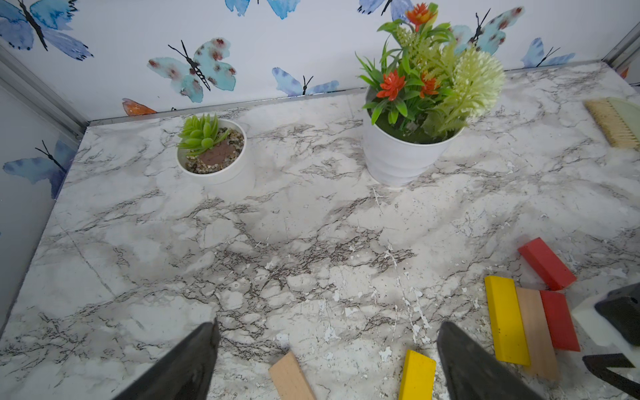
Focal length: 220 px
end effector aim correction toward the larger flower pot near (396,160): Right 10 cm, up 0 cm.
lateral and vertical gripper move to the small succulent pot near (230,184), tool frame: Left 13 cm, down 3 cm.
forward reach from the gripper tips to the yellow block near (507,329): 12 cm.
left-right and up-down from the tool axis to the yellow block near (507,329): Right 22 cm, down 16 cm.
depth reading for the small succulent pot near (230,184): 31 cm.
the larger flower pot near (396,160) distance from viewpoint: 29 cm.
